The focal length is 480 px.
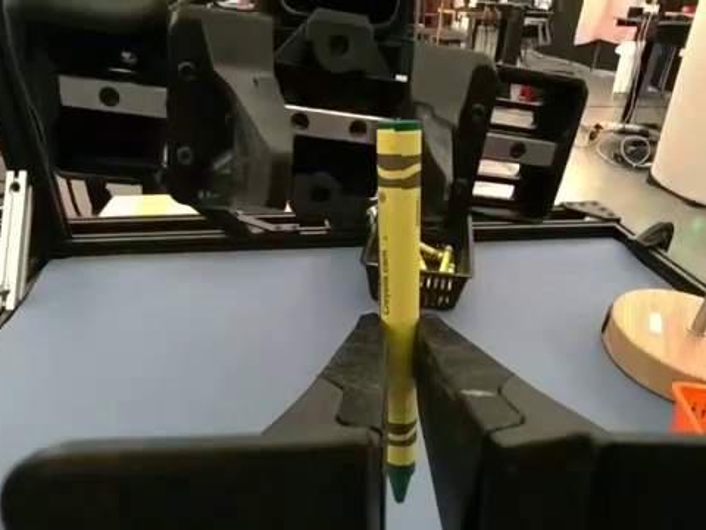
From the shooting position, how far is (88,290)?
0.512 metres

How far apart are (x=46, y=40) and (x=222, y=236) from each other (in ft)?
1.527

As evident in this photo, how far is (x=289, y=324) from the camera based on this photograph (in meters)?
0.473

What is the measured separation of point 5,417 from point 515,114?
1.345ft

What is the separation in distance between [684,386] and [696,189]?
139 millimetres

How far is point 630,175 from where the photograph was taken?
3.517 metres

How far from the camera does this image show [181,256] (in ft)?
1.900

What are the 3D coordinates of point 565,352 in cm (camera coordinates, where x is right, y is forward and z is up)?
(19.9, 44.7, -8.2)

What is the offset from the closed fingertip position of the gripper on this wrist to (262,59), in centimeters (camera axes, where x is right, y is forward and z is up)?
(-3.6, 2.5, 7.6)

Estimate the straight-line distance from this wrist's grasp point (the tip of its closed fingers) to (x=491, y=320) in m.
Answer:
0.402

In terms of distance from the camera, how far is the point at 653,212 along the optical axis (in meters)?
2.925

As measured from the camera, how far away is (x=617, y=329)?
0.434m

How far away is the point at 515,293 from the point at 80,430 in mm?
433

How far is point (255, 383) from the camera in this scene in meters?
0.400

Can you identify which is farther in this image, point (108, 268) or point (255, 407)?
point (108, 268)

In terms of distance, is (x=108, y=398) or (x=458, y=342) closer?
(x=458, y=342)

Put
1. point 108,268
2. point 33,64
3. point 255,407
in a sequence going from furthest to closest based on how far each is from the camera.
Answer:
point 108,268 → point 255,407 → point 33,64

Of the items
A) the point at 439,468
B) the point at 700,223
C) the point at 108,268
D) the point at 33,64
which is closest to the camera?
the point at 439,468

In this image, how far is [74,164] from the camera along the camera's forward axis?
15.9 cm

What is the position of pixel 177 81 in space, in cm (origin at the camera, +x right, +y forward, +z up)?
(-5.1, 13.8, 5.3)

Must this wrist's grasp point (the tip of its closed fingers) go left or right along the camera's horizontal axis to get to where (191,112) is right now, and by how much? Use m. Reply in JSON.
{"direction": "left", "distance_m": 0.058}

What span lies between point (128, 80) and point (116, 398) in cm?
30.4

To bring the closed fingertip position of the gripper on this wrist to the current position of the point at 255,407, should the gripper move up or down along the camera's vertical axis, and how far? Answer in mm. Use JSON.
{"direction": "down", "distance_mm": 93}

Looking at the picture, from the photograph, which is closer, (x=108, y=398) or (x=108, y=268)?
(x=108, y=398)

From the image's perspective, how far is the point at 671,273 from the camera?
563 mm

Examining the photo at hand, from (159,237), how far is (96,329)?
0.536ft

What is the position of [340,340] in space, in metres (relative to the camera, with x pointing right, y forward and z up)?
(-0.012, 0.453, -0.071)
